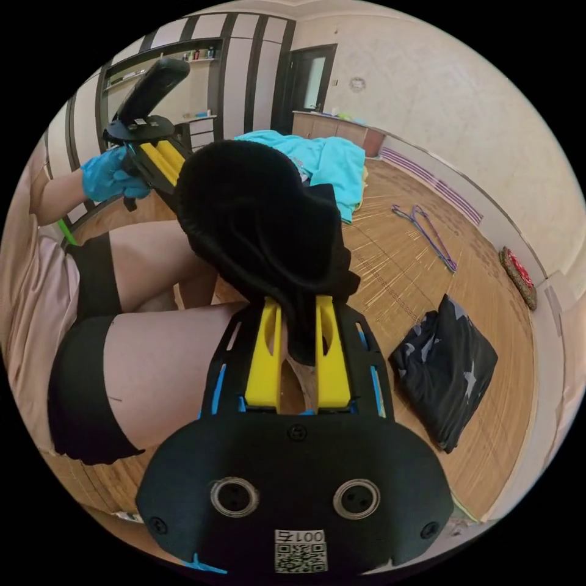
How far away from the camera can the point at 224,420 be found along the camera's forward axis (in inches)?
1.81

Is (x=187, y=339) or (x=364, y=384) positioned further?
(x=187, y=339)

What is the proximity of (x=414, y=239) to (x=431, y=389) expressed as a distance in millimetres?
539

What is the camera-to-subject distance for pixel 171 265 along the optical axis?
33.6 cm

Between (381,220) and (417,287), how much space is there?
303 mm

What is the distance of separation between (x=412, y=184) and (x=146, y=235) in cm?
189.5

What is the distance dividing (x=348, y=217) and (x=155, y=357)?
1.807ft

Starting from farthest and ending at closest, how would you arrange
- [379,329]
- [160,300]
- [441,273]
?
[441,273] > [160,300] > [379,329]

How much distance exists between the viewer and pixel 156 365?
156 millimetres

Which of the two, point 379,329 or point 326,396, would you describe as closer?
point 326,396

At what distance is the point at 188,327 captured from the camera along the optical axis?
205mm

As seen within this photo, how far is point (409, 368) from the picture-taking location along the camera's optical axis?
230 millimetres

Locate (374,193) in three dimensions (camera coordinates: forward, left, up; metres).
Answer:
(0.702, -0.393, 0.511)

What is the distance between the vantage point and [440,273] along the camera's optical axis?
0.450 metres

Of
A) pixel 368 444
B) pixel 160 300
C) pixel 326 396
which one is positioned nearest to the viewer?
pixel 368 444

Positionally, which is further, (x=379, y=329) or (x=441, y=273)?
(x=441, y=273)

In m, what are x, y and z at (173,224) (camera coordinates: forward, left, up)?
(0.349, 0.309, 0.186)

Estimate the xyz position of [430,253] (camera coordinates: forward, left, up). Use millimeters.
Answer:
(503, -502, 162)

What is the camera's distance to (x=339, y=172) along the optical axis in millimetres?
526

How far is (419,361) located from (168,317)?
0.425m

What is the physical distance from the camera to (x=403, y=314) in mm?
329

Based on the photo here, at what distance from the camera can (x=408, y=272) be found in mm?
410

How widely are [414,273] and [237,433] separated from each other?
0.527 meters
